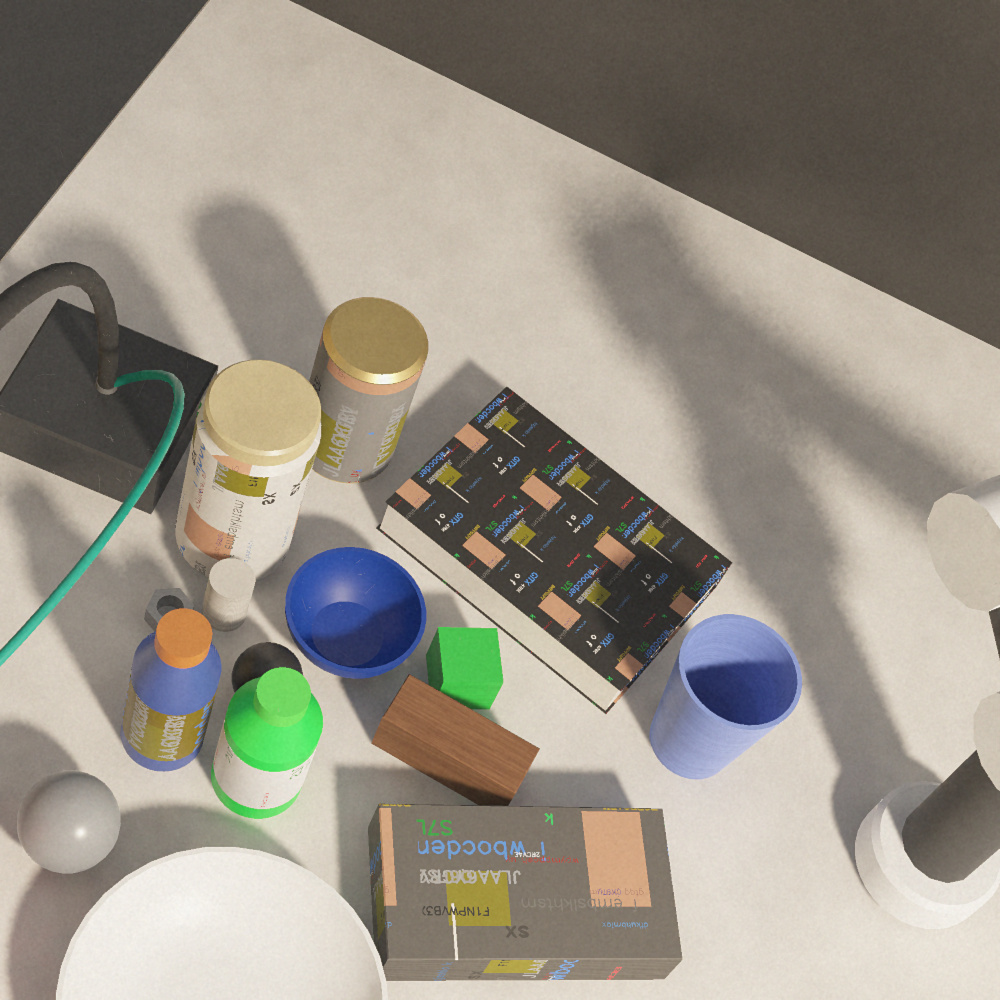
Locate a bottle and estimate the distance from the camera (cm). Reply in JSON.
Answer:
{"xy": [171, 692], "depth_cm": 109.1}

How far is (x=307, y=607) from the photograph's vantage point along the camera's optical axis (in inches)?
48.76

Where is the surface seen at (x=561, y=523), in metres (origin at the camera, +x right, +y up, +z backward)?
(0.040, -0.015, -1.287)

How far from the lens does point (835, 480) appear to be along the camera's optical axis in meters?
1.40

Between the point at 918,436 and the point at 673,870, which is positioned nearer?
the point at 673,870

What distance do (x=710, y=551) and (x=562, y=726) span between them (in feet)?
0.51

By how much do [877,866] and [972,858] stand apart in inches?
2.43

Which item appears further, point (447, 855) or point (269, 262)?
point (269, 262)

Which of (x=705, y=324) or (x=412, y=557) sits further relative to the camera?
(x=705, y=324)

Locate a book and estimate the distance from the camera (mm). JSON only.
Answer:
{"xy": [553, 547], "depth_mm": 1276}

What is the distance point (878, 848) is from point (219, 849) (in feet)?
1.32

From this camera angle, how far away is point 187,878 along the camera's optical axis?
111.2 centimetres

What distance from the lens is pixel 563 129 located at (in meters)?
1.51

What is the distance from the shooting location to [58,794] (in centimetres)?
108.8

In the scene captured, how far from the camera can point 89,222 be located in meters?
1.37

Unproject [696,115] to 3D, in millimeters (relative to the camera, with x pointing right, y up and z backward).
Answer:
(143, 280, -1451)

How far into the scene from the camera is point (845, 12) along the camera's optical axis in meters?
1.33

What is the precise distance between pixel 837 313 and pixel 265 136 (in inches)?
17.41

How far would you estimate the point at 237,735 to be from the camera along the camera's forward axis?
3.619 ft
